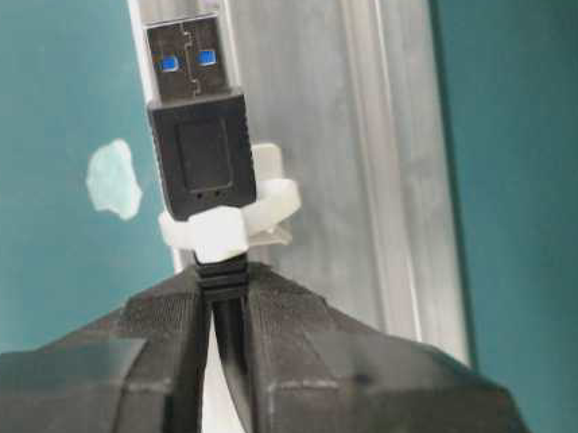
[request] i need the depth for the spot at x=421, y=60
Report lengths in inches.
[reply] Looks like 7.6 inches.
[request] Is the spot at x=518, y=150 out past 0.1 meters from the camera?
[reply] yes
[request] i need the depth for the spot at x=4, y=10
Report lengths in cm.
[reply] I'd say 20.3 centimeters.
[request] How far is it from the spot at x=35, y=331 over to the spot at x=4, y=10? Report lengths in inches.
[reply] Just about 3.0 inches.
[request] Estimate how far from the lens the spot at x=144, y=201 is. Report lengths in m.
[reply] It's about 0.212 meters away.
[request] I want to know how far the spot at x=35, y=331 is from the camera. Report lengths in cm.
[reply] About 21.3 centimeters.
